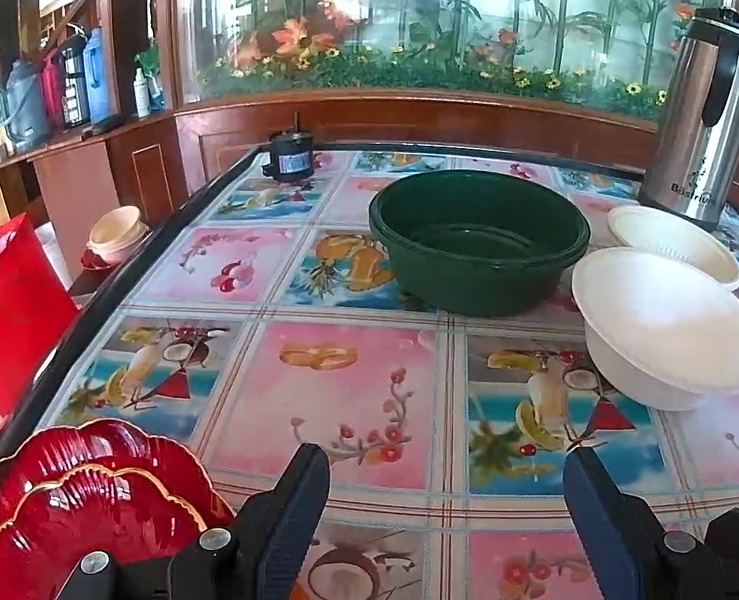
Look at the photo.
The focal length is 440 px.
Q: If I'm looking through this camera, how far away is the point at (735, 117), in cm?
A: 36.2 centimetres.
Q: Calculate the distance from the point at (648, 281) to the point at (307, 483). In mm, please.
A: 305 millimetres.
